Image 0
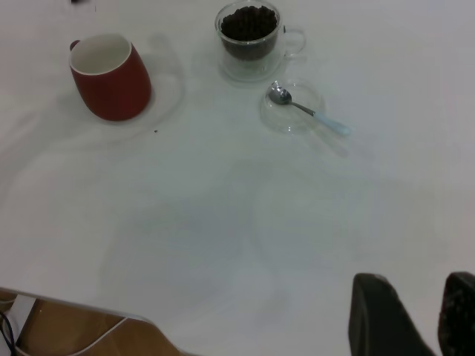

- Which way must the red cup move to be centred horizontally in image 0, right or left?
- Right.
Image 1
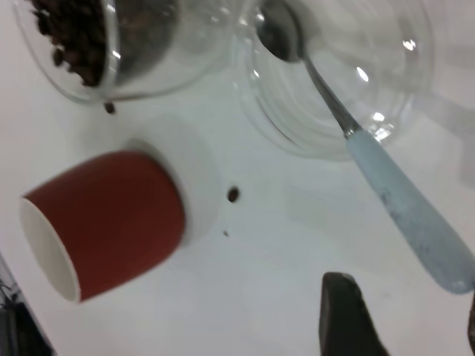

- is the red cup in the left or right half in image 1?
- Left.
